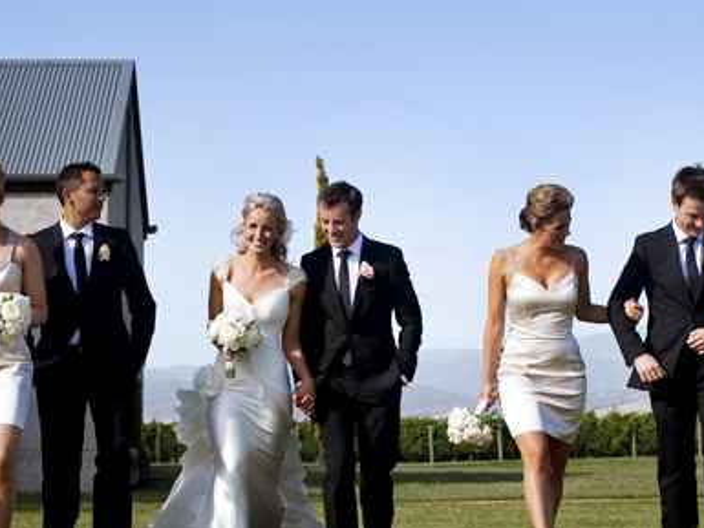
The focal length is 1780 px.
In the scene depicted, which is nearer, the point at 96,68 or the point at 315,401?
the point at 315,401

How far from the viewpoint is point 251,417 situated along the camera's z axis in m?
11.1

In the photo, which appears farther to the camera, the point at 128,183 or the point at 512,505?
the point at 128,183

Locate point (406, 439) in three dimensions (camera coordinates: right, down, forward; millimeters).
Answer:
(1857, 5951, 60580)

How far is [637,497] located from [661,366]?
45.6ft

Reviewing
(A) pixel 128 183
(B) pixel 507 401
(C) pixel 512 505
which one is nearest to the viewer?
(B) pixel 507 401

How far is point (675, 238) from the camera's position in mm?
10706

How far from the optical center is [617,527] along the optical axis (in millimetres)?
16794

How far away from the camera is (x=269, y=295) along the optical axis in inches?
431

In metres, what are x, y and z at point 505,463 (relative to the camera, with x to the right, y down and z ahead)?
(4.70, 6.10, 54.81)

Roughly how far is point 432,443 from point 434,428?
0.52 meters

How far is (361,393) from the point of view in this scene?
10878mm

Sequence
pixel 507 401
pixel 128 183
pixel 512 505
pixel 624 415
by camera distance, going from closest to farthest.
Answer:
pixel 507 401 → pixel 512 505 → pixel 128 183 → pixel 624 415

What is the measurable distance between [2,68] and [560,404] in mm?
24638

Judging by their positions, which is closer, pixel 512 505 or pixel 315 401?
pixel 315 401

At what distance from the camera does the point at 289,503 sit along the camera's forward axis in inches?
482

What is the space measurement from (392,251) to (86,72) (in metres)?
23.2

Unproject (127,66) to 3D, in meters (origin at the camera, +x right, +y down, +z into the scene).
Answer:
(-4.25, -3.74, 33.62)

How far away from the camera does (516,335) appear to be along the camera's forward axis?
1067cm

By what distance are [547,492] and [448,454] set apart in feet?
163

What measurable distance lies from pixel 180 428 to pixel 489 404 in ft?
7.01

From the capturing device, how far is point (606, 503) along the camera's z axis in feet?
72.9

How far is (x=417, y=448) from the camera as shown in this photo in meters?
60.1
